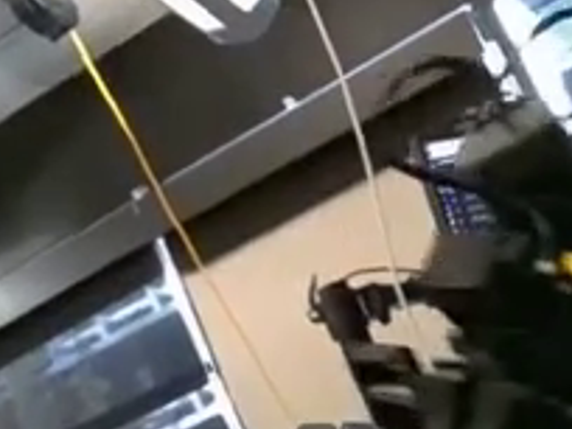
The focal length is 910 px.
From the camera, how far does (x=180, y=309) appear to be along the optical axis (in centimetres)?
339.6

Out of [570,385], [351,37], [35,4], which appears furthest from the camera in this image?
[351,37]

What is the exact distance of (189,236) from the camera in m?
3.399

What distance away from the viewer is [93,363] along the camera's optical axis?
348.0 centimetres

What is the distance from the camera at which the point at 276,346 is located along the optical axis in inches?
128.49

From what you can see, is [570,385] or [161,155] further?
[161,155]

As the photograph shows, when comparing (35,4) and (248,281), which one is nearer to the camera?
(35,4)

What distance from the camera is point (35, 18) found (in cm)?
306.1

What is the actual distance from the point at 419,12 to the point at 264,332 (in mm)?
1236

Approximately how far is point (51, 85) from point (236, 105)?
2.532 feet

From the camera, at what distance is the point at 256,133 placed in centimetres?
331.0

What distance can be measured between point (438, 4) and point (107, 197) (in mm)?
1390

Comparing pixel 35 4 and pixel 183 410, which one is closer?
pixel 35 4

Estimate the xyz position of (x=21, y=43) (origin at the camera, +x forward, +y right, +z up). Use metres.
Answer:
(3.262, -0.944, 0.601)

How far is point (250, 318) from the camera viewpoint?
10.828 ft

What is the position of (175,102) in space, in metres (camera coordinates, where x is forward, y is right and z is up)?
(3.423, -0.416, 0.410)

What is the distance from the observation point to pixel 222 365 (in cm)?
331.5

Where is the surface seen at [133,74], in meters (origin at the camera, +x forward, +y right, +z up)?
(3.483, -0.582, 0.523)

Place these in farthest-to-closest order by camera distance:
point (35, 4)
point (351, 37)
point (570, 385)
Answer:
point (351, 37)
point (35, 4)
point (570, 385)

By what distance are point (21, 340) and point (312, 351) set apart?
1.216 m

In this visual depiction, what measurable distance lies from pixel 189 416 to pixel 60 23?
146.9cm

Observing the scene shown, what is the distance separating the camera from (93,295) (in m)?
3.506

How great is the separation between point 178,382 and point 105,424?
1.153 ft
